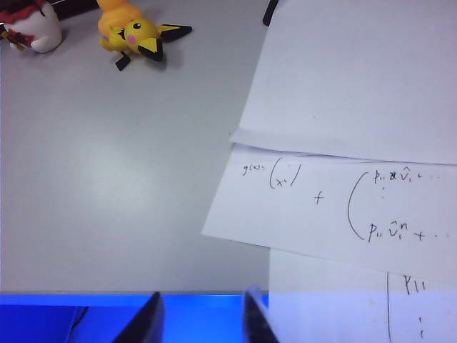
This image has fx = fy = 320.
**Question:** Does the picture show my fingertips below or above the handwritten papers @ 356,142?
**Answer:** below

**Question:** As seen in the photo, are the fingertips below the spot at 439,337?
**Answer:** no

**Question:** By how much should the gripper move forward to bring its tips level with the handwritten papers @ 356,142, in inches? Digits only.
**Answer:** 4.3

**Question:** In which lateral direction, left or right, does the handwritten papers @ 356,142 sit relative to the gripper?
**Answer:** right

